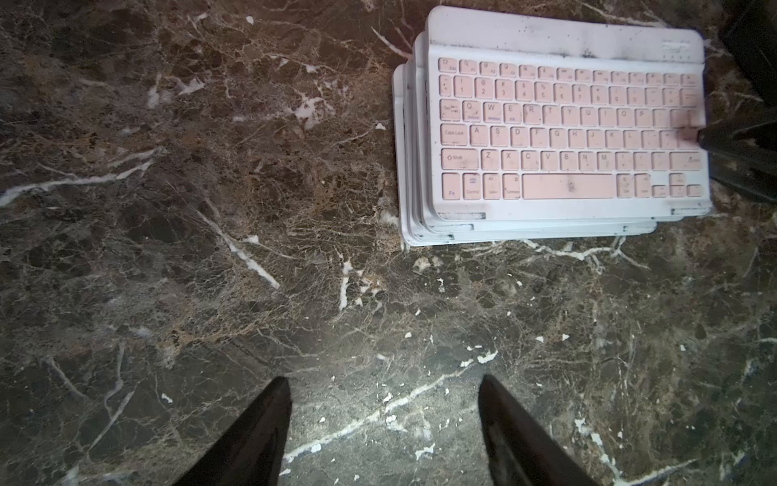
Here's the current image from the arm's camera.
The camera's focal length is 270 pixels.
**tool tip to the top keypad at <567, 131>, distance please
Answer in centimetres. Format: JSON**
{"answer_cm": 24.8}

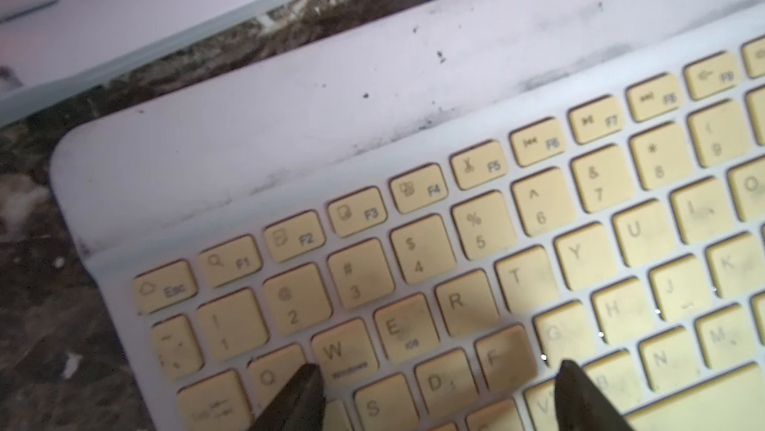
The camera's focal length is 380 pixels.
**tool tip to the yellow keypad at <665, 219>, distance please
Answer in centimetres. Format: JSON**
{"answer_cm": 7.1}

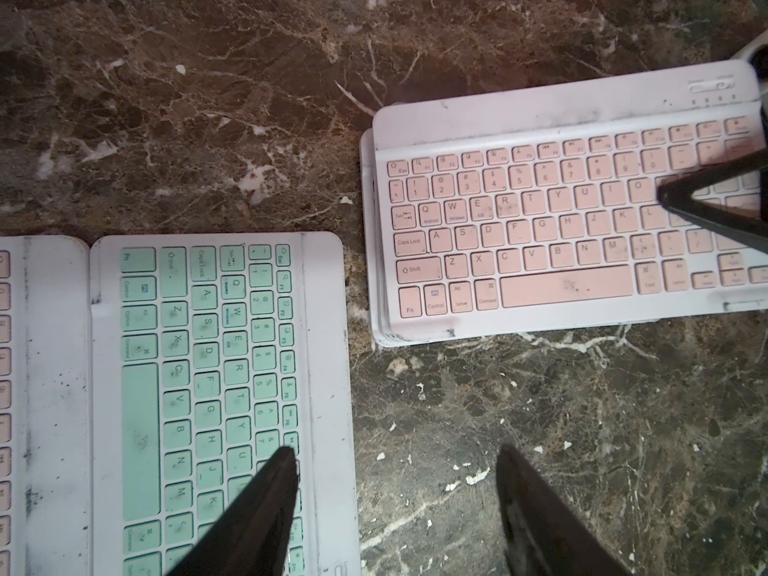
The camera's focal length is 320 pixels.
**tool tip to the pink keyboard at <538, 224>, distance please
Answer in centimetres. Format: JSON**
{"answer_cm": 17.4}

